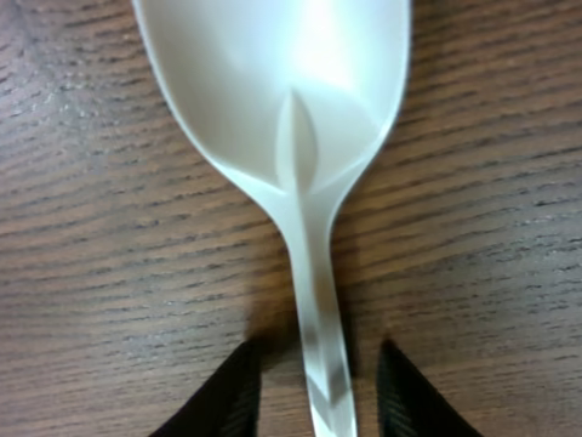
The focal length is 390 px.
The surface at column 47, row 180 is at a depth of 8.0 cm.
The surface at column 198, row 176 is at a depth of 7.7 cm.
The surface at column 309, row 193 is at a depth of 7.5 cm.
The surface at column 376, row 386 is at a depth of 9.6 cm.
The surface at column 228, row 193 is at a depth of 7.8 cm.
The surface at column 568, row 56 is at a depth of 6.1 cm.
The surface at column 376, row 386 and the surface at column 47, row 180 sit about 8.6 cm from each other.
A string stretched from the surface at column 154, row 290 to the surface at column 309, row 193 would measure 4.3 cm.
